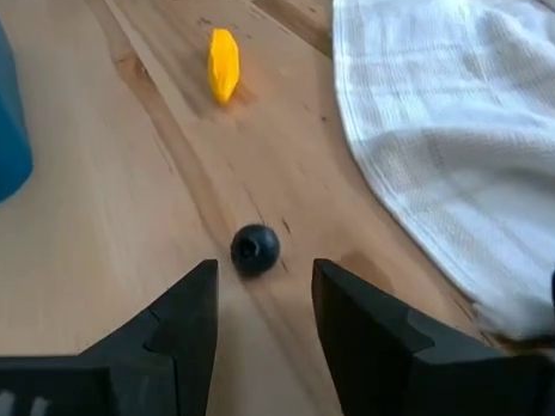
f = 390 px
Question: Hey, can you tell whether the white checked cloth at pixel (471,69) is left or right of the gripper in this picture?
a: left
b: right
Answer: b

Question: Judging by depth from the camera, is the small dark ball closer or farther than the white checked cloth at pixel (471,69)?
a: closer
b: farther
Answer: a

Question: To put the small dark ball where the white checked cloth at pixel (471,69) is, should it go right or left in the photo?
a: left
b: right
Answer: b

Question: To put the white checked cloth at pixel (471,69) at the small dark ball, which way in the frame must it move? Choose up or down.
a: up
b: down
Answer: b

